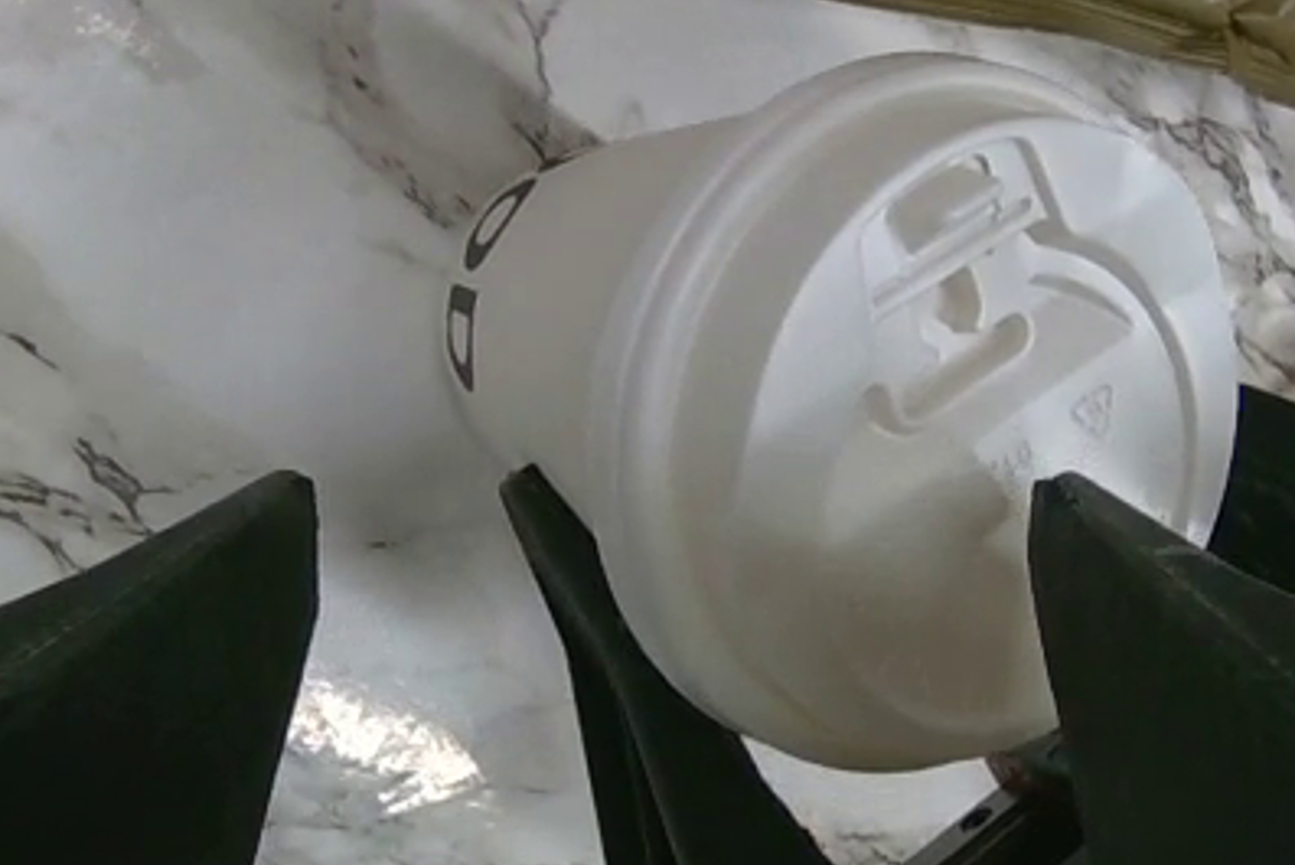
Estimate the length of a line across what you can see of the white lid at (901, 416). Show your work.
True span ≈ 8.3 cm
Edges: (682, 688), (1127, 137)
Span in pixels = √((1127 - 682)² + (688 - 137)²) = 708 px
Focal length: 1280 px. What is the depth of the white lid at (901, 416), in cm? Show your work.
Depth = focal length · true span / span in pixels = 1280 · 8.3 / 708 = 15.0 cm
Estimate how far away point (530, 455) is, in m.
0.199
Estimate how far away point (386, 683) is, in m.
0.246
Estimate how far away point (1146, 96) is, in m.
0.330
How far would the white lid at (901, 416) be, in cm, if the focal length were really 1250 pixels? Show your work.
Depth = focal length · true span / span in pixels = 1250 · 8.3 / 708 = 14.7 cm
